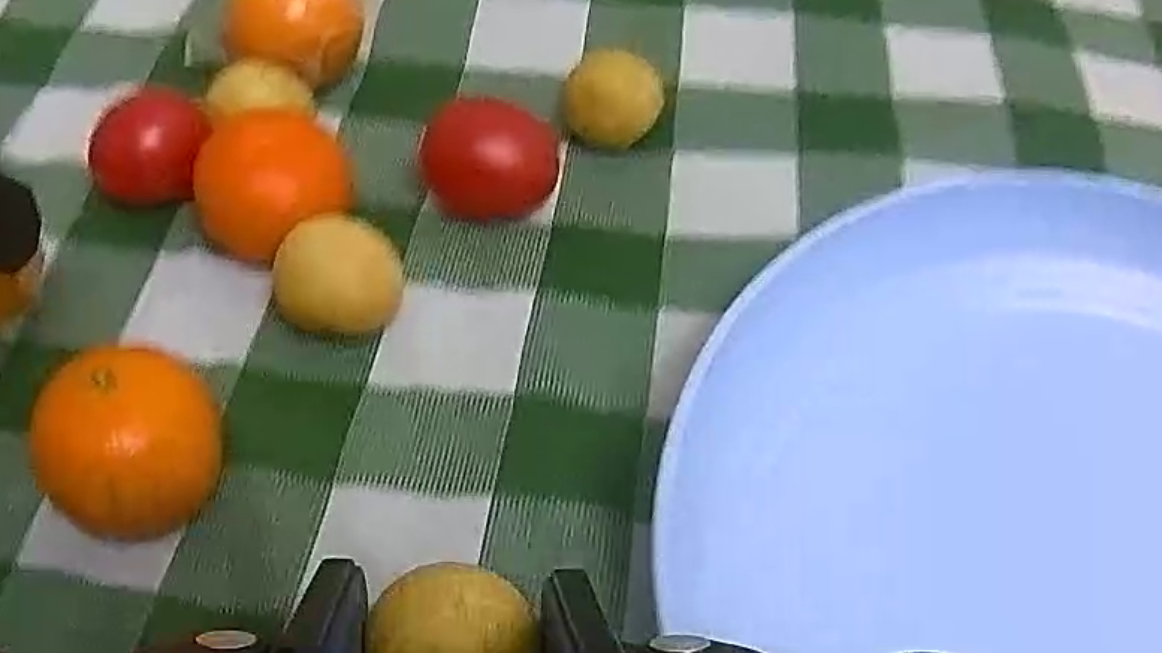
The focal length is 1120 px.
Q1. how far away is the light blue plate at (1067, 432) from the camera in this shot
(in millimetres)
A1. 214

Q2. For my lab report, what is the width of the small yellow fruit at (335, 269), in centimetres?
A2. 2.9

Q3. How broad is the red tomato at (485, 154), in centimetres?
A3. 3.4

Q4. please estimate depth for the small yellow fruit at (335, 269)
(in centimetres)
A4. 24.1

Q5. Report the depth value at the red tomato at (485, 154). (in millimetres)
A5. 266

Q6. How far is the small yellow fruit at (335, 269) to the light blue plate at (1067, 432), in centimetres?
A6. 16.3

